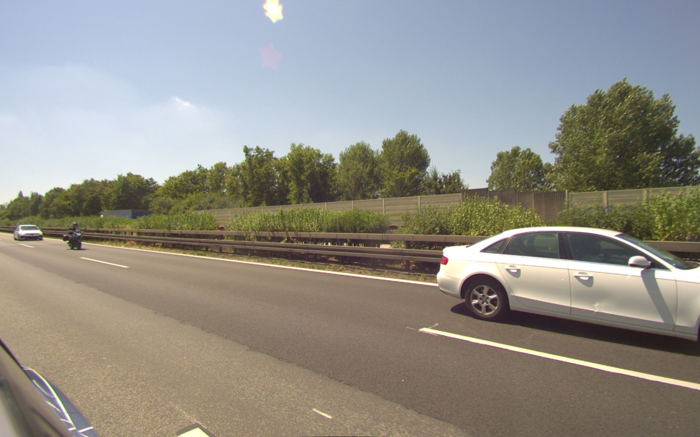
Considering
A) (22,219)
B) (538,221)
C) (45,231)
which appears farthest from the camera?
(22,219)

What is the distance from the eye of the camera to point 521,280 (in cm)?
523

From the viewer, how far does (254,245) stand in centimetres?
1526

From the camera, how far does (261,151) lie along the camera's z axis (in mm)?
61732

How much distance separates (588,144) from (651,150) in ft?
16.2

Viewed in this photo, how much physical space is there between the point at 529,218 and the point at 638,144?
99.4ft

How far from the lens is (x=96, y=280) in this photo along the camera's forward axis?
9862 mm

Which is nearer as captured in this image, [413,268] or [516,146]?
[413,268]

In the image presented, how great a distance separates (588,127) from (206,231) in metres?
31.8

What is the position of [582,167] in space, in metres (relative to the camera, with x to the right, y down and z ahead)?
(20.95, -4.28, 31.99)

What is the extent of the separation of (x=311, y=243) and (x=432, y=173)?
2567 centimetres

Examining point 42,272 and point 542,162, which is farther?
point 542,162

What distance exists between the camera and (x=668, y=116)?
2826 centimetres

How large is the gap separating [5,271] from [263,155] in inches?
2017

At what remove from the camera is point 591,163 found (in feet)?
98.6

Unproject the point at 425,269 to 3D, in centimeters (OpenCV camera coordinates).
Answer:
(138, 87, 621)

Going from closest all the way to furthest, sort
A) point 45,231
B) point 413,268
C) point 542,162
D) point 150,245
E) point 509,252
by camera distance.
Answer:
point 413,268 → point 509,252 → point 150,245 → point 542,162 → point 45,231

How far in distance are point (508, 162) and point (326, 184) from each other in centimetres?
2221

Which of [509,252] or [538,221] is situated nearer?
[509,252]

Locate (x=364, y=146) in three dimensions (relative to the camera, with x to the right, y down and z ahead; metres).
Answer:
(2.86, -9.93, 52.42)

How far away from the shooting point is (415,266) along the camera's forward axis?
6.36 meters

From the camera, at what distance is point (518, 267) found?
5.37 meters

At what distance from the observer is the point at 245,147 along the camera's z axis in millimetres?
60383
